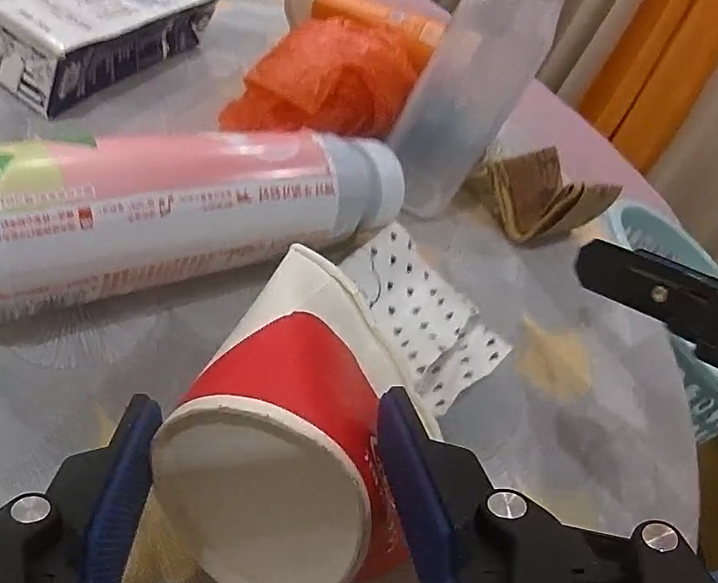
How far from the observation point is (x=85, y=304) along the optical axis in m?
0.155

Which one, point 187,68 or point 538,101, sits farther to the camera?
point 538,101

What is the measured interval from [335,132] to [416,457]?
0.168 meters

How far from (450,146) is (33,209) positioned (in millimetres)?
181

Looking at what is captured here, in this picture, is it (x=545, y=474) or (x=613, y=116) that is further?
(x=613, y=116)

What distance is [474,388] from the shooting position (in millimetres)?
209

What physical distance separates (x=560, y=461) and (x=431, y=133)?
0.506 ft

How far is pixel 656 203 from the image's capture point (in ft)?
4.048

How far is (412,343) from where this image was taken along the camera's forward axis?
19.9 cm

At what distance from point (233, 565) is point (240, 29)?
340 millimetres

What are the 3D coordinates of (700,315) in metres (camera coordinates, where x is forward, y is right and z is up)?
(0.140, 0.105, -0.008)

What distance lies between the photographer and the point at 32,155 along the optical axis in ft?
0.391

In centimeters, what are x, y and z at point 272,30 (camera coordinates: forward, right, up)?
(35.4, -5.8, 18.9)

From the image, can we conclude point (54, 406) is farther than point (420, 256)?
No

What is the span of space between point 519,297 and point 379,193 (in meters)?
0.104

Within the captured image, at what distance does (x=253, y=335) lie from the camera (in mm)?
121

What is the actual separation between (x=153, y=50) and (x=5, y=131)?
0.330 ft

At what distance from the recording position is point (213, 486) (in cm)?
9.9

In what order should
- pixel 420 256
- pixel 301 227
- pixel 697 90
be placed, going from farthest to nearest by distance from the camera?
pixel 697 90 > pixel 420 256 > pixel 301 227

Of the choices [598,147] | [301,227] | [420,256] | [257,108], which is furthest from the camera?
[598,147]

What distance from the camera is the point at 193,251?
15.3 cm

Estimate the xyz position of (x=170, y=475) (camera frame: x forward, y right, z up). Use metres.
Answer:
(0.102, -0.038, -0.039)

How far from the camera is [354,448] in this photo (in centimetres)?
10.0
